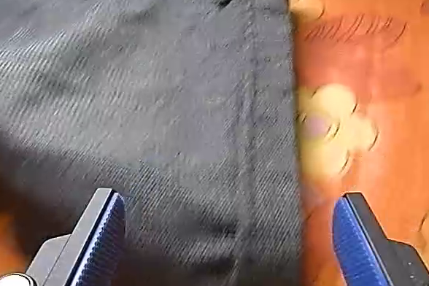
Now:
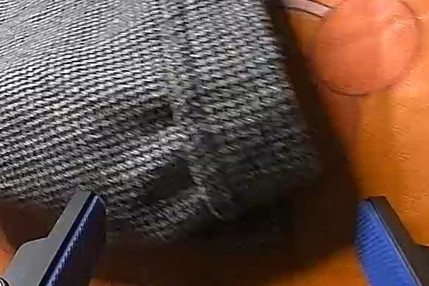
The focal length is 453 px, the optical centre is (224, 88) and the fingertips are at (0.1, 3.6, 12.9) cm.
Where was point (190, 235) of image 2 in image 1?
out of view
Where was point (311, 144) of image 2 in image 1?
[298, 279]
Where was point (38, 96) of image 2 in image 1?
[139, 178]
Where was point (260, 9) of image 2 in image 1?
[300, 192]
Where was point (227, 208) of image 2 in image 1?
out of view
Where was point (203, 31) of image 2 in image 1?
[262, 194]
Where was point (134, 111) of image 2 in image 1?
[211, 218]
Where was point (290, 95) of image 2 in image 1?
[298, 251]
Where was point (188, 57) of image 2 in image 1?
[251, 206]
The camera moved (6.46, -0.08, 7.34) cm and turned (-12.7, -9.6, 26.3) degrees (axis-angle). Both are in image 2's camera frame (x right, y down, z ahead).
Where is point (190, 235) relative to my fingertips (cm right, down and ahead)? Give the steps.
Same point in image 1: out of view, so can't triangulate
Depth by eye ~ 12.8 cm
Right of the camera ~ -1.0 cm
Down from the camera ~ 4.3 cm
From the fingertips = (right, down, depth) - fingertips = (-1.0, 4.3, 12.8) - (0.1, 3.6, 12.9) = (-1.1, 0.7, -0.1) cm
Would the fingertips close on that exact spot? yes
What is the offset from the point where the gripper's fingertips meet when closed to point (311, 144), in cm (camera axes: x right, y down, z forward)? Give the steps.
Same point in image 1: (298, 279)
Lens distortion: too large to triangulate
Depth by eye ~ 11.5 cm
Right of the camera = (x - centre x) * depth / focal length = (311 - 224) * 11.5 / 453 = 2.2 cm
Down from the camera = (y - centre y) * depth / focal length = (144 - 88) * 11.5 / 453 = 1.4 cm
From the fingertips = (right, down, depth) - fingertips = (2.2, 1.4, 11.5) - (0.1, 3.6, 12.9) = (2.1, -2.2, -1.4) cm
Would the fingertips close on that exact spot? no
